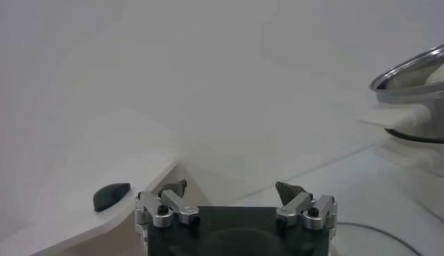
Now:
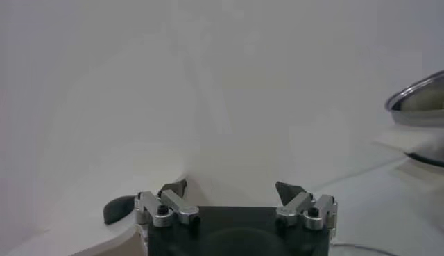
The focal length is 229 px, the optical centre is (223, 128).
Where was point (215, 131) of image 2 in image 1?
[204, 118]
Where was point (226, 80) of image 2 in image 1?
[214, 65]
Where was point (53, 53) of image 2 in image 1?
[32, 38]
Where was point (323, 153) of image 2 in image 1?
[311, 137]
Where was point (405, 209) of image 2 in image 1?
[388, 187]
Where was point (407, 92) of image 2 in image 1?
[390, 74]
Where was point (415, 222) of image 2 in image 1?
[396, 198]
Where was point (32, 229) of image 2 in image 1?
[20, 222]
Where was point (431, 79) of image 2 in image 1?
[413, 61]
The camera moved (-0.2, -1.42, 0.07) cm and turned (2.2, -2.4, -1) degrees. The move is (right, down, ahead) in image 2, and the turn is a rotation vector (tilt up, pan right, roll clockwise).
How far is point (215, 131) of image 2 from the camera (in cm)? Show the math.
Match in image 1: (204, 118)
Lens distortion: small
Without the rotation = (204, 118) rotated by (-2.2, 2.4, 1) degrees = (214, 127)
Shift in y = 127 - 131 = -4 px, too small to triangulate
Estimated depth: about 67.7 cm
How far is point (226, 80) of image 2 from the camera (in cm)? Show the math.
Match in image 1: (214, 65)
Lens distortion: small
Without the rotation = (214, 65) rotated by (-2.2, 2.4, 1) degrees = (225, 74)
Shift in y = 74 - 80 = -6 px, too small to triangulate
Estimated depth: about 64.4 cm
